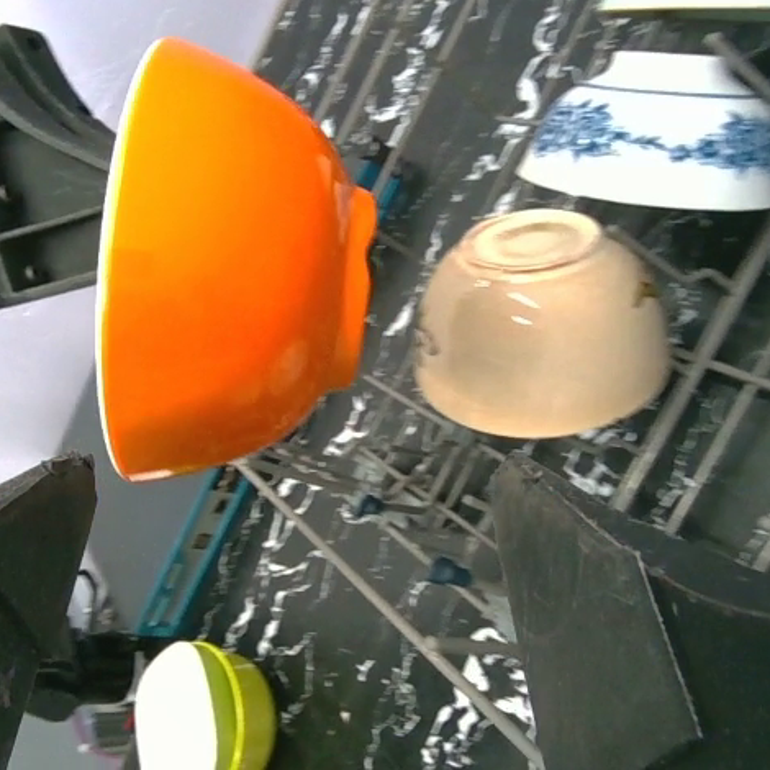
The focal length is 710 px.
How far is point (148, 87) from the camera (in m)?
0.149
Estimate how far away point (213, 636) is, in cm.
59.8
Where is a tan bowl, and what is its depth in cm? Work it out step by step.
Position in the image: (543, 351)
Endpoints: (416, 346), (659, 303)
Span in the image = sqrt((659 - 416)^2 + (346 - 303)^2) = 247 px
True span ≈ 10.2 cm
Depth = focal length * true span / span in the image = 710 * 10.2 / 247 = 29.3 cm
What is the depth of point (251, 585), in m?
0.578
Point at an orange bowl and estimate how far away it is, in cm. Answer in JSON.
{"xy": [240, 217], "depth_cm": 15.1}
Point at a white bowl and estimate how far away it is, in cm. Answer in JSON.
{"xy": [659, 138], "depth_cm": 28.4}
